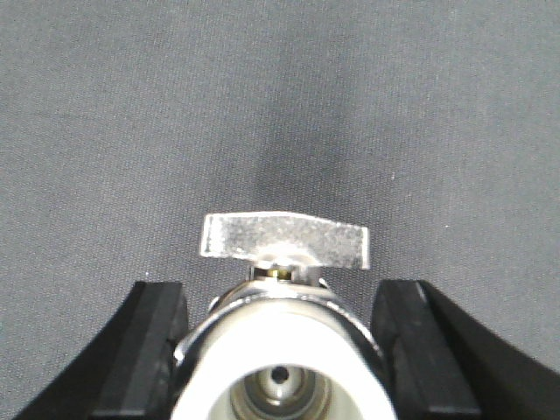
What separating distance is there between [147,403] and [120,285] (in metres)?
0.218

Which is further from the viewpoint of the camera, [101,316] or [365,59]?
[365,59]

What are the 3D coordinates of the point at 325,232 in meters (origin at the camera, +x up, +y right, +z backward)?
(-0.010, 0.012, -0.116)

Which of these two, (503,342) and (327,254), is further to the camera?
(327,254)

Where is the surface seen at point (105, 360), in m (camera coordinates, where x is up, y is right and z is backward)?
(-0.032, -0.033, -0.084)

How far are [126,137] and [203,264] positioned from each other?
0.332ft

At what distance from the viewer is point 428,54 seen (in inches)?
12.33

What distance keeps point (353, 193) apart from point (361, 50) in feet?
0.347

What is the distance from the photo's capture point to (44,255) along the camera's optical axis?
277 millimetres

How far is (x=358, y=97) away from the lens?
0.305 m

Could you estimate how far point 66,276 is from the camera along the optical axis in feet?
0.901

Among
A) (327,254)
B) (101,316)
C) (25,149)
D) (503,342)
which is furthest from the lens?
(25,149)

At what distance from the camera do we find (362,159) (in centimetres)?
29.5

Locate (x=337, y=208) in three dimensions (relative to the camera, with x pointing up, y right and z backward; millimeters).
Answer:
(-9, 38, -288)

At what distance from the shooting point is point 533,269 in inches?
11.25

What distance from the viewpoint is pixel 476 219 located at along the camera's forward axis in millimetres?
290

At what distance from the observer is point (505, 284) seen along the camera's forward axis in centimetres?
28.3

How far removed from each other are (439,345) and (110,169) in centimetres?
25.2

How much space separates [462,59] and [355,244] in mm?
249

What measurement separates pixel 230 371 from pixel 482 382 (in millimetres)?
46

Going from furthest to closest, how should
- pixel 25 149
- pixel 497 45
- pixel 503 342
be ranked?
pixel 497 45 > pixel 25 149 > pixel 503 342

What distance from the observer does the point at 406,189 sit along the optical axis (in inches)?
11.49
